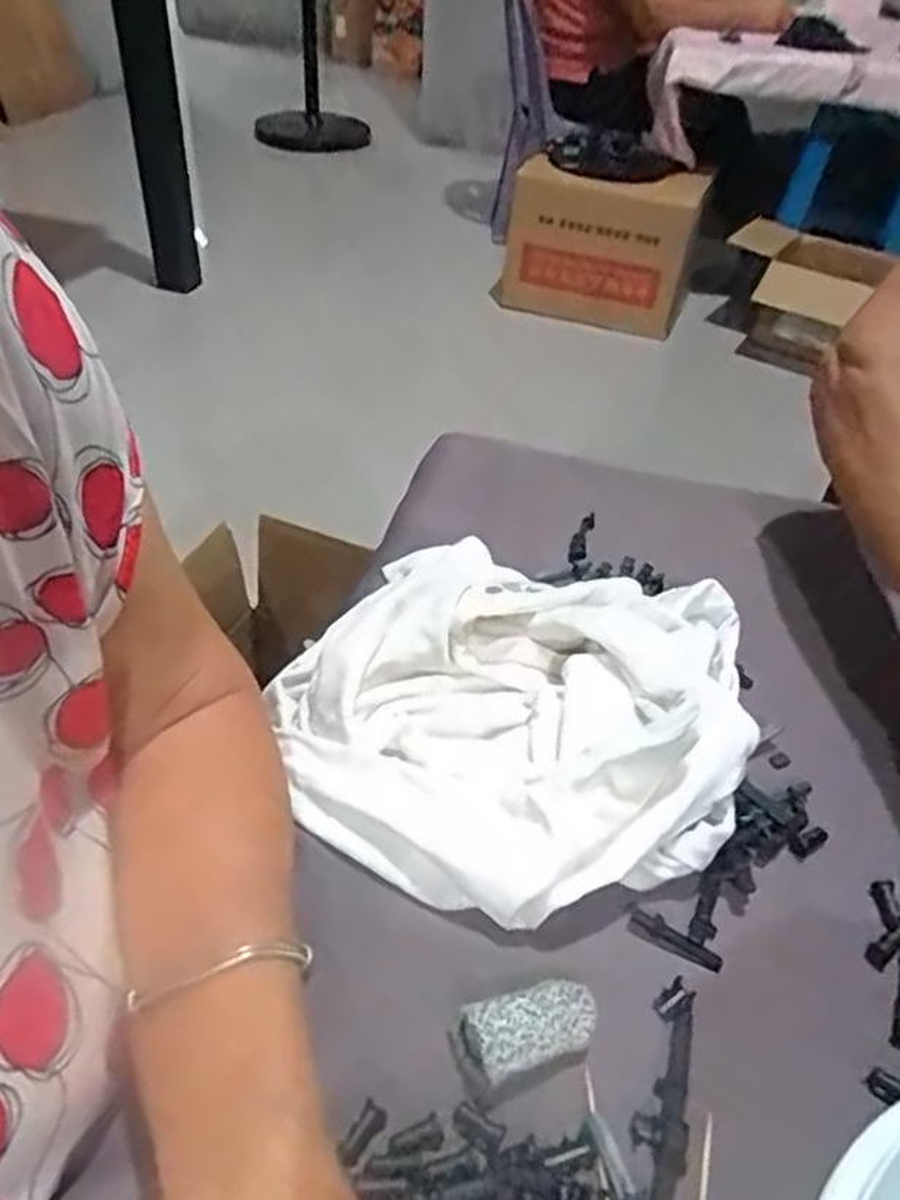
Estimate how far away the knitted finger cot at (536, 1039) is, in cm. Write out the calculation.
Edge pixels: (461, 1052), (597, 1008)
Actual span ≈ 4.8 cm
Span in the image = √((597 − 461)² + (1052 − 1008)²) = 143 px
Focal length ≈ 850 px
Distance = focal length × actual span / span in the image = 850 × 4.8 / 143 = 28.5 cm
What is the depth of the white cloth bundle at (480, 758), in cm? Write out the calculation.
Edge pixels: (273, 726), (759, 730)
Actual span ≈ 21.4 cm
Span in the image = √((759 − 273)² + (730 − 726)²) = 486 px
Distance = focal length × actual span / span in the image = 850 × 21.4 / 486 = 37.4 cm
